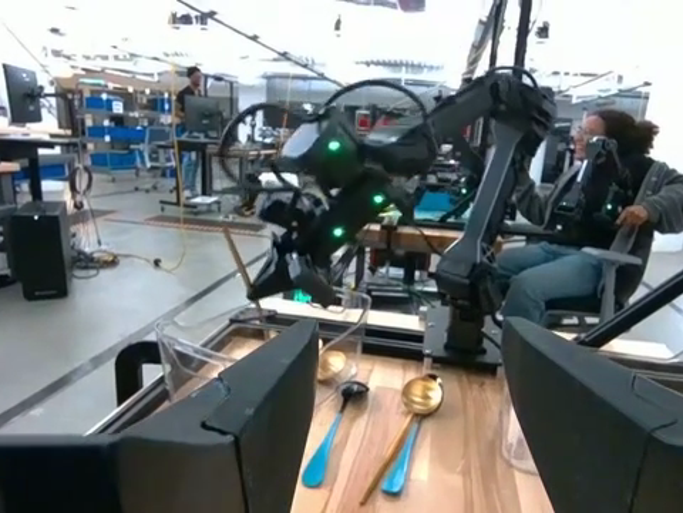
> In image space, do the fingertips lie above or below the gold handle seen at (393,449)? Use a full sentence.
In the photo, the fingertips are above the gold handle seen at (393,449).
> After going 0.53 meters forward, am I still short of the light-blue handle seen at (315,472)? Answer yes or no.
no
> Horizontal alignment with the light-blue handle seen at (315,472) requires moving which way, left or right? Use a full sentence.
With respect to the fingers, the light-blue handle seen at (315,472) is located on the left.
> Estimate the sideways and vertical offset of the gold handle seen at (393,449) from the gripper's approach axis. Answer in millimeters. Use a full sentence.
To line the gripper up with the gold handle seen at (393,449) in its own frame, it should move 11 millimeters right and 304 millimeters down.
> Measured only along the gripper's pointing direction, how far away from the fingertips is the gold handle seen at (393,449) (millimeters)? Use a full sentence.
The approach depth from the fingertips to the gold handle seen at (393,449) is about 299 millimeters.
